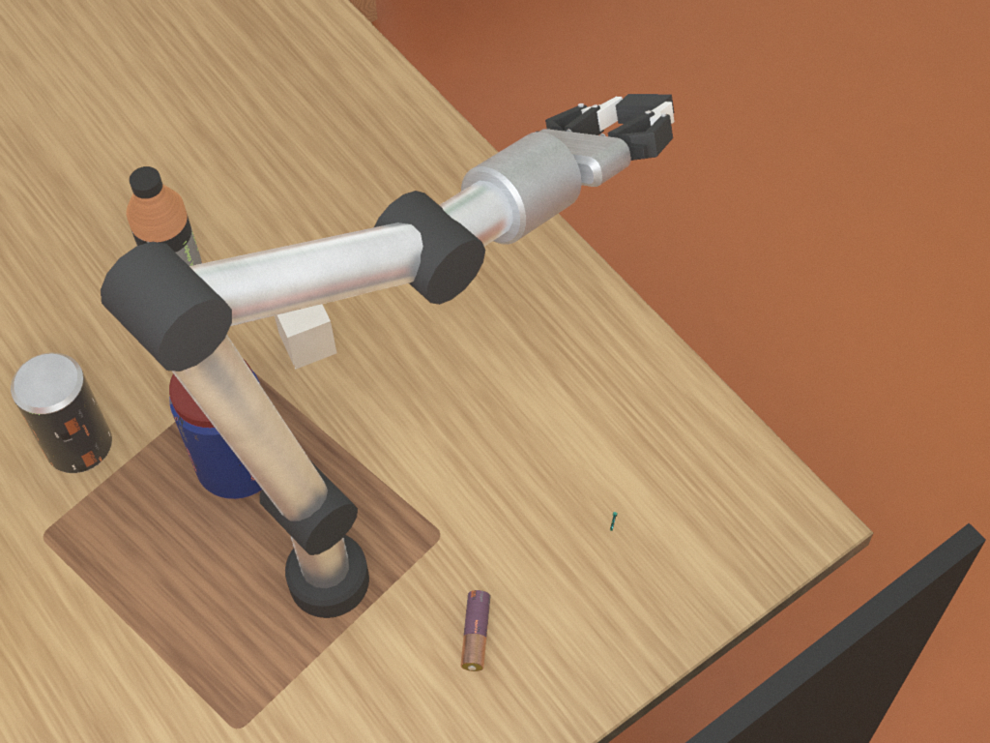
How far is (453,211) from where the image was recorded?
108.8 centimetres

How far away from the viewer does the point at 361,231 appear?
1.047 meters

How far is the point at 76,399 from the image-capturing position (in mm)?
1385

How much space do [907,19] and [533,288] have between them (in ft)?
4.570

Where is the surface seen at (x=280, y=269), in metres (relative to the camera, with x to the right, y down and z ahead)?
(-0.139, -0.066, 0.987)

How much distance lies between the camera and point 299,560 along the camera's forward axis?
4.398 feet

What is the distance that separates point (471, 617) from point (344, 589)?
0.383 feet

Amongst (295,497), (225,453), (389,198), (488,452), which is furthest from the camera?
(389,198)

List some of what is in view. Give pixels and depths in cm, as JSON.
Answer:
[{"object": "can", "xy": [62, 412], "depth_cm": 138.1}]

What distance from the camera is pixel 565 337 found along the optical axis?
5.072 feet

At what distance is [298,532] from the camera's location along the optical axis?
1.248 metres

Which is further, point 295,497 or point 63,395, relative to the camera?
point 63,395

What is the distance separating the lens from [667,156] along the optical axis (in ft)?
8.253

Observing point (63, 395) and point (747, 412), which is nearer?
point (63, 395)

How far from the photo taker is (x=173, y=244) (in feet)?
4.966

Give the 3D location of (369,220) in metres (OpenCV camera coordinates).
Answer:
(-0.135, -0.163, 1.632)

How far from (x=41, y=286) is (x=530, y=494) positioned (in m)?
0.569

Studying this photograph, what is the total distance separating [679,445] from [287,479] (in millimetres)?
456
